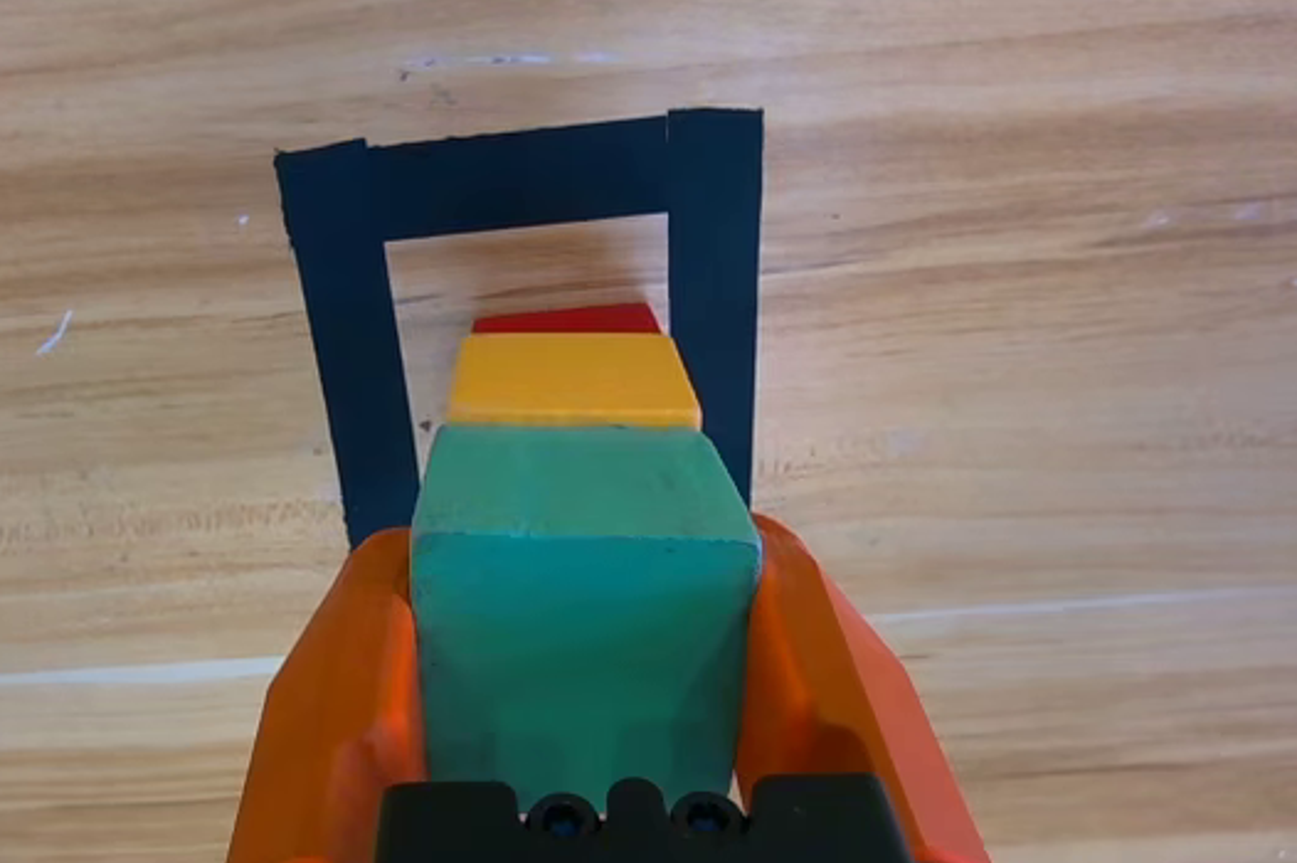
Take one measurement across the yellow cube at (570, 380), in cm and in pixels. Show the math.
Physical size: about 3.8 cm
Edge pixels: (452, 380), (689, 380)
Size in pixels = 689 - 452 = 237 px
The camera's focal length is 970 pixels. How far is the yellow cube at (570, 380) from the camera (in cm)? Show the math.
Depth = focal length * physical size / size in pixels = 970 * 3.8 / 237 = 15.6 cm
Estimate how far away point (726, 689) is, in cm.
12.3
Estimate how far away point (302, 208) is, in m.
0.21
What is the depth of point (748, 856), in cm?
7.4
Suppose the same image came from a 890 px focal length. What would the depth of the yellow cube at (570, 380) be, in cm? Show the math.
Depth = focal length * physical size / size in pixels = 890 * 3.8 / 237 = 14.3 cm
